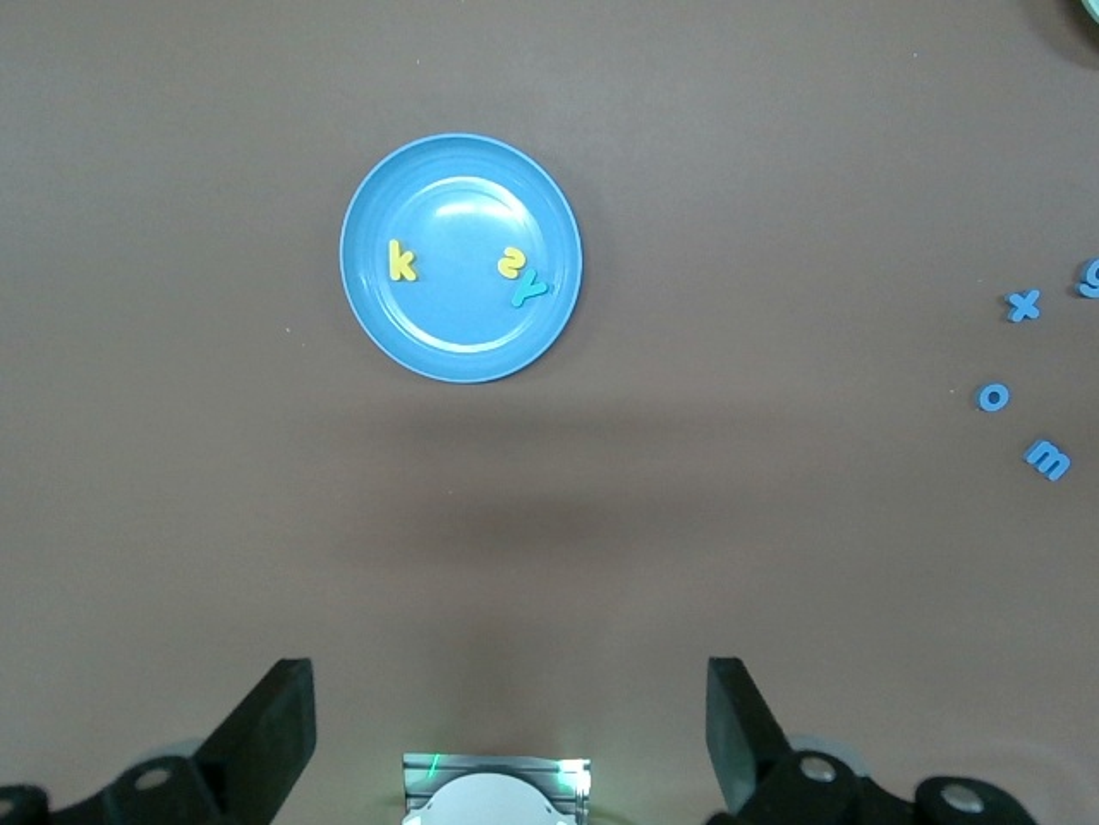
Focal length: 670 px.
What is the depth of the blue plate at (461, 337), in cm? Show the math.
True span ~ 19.8 cm
Edges: (461, 134), (461, 382)
Span in the image = 382 - 134 = 248 px
Depth = focal length * true span / span in the image = 670 * 19.8 / 248 = 53.5 cm
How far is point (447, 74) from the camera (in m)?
0.53
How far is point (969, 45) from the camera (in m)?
0.52
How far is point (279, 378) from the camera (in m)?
0.59
